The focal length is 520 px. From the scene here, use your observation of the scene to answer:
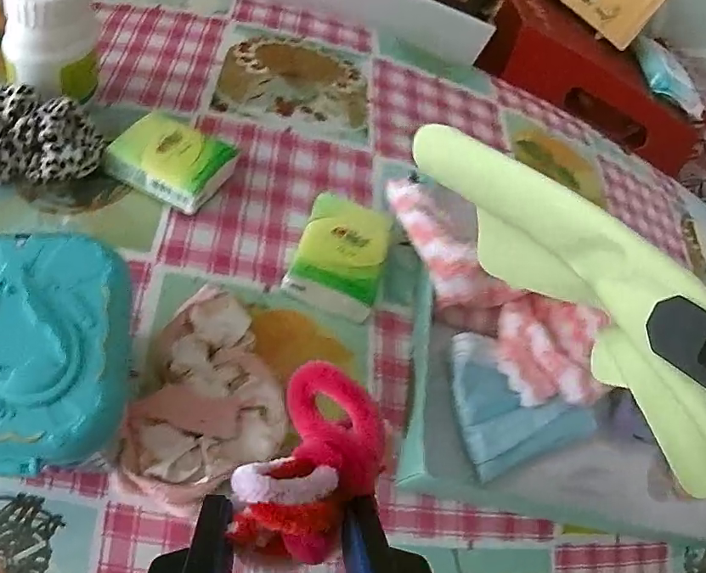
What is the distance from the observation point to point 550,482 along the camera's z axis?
0.28m

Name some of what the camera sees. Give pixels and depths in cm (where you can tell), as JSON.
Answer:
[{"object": "teal embossed box", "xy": [14, 356], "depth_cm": 13.5}, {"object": "white bottle", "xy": [48, 29], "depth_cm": 22.3}, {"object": "leopard-print scrunchie", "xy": [22, 135], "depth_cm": 24.1}, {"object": "green cloth", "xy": [557, 254]}, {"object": "pink-beige crumpled cloth", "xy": [209, 398], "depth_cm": 21.7}, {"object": "checked tablecloth", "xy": [285, 75], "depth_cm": 37.7}]

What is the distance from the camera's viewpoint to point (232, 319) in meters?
0.24

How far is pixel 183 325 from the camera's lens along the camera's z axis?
0.23 m

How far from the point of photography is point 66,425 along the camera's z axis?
13.4 cm

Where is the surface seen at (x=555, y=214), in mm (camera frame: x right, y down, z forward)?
(59, -23, 145)

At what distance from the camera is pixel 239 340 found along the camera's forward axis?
239 millimetres

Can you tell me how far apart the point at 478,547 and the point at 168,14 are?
0.44 meters

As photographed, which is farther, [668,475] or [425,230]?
[668,475]

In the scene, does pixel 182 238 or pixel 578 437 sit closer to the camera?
pixel 182 238

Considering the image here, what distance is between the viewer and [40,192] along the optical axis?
262 mm

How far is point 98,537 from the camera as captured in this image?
0.617 feet

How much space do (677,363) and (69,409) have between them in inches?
6.97

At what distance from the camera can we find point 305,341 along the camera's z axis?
0.889ft

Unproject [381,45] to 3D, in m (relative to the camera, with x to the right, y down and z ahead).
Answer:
(0.031, -0.220, 0.439)

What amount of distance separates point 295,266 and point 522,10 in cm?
49.4

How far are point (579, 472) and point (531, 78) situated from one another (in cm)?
45.7

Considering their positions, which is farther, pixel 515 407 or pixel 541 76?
pixel 541 76
